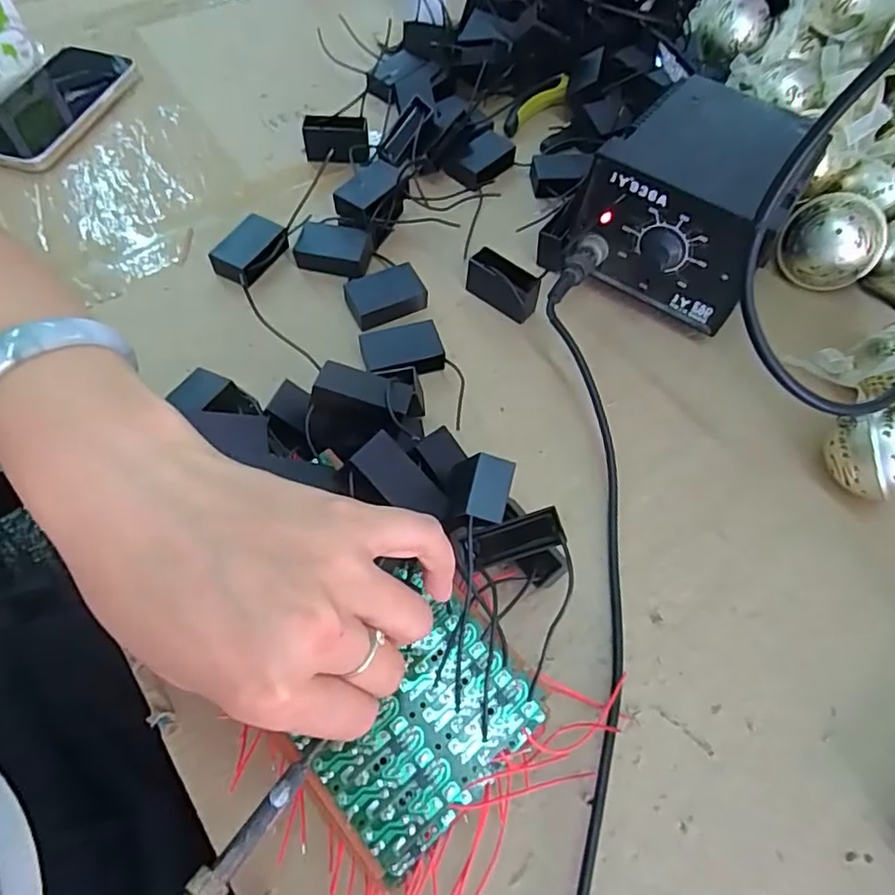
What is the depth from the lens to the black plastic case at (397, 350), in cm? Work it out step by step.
Edges: (362, 358), (442, 343)
Physical size across the line of sight ≈ 5.1 cm
Size in pixels = √((442 − 362)² + (358 − 343)²) = 81 px
Focal length ≈ 600 px
Depth = focal length × physical size / size in pixels = 600 × 5.1 / 81 = 37.8 cm
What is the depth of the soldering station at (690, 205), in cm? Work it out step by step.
Edges: (725, 84), (638, 299)
Physical size across the line of sight ≈ 15.4 cm
Size in pixels = √((725 − 638)² + (299 − 84)²) = 232 px
Depth = focal length × physical size / size in pixels = 600 × 15.4 / 232 = 39.8 cm
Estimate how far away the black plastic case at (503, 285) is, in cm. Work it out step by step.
Edges: (468, 263), (536, 304)
Physical size across the line of sight ≈ 5.3 cm
Size in pixels = √((536 − 468)² + (304 − 263)²) = 79 px
Depth = focal length × physical size / size in pixels = 600 × 5.3 / 79 = 40.3 cm
